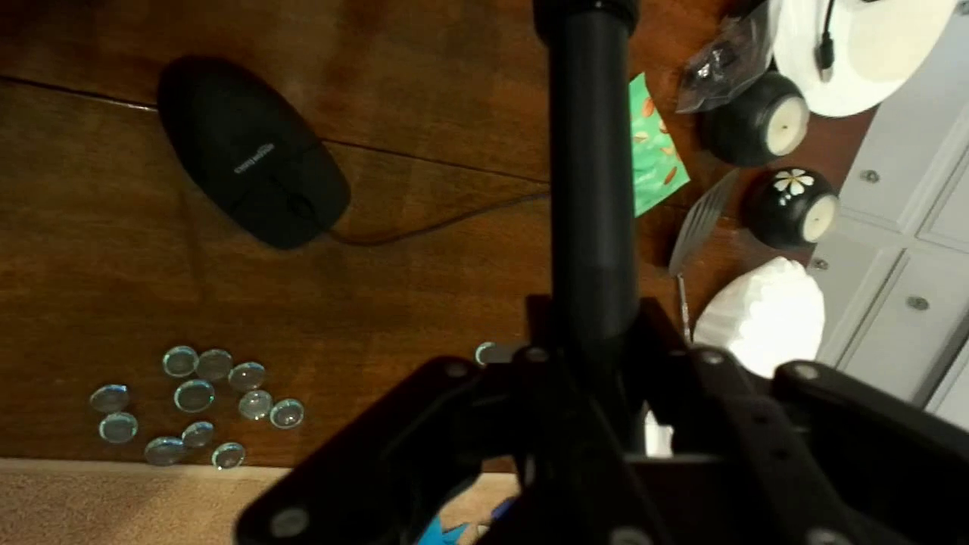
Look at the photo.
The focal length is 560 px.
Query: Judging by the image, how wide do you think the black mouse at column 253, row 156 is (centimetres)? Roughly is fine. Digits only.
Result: 6
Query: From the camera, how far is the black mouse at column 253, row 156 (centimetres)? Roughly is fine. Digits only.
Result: 27
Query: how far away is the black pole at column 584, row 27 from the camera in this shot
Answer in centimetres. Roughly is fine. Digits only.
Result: 16
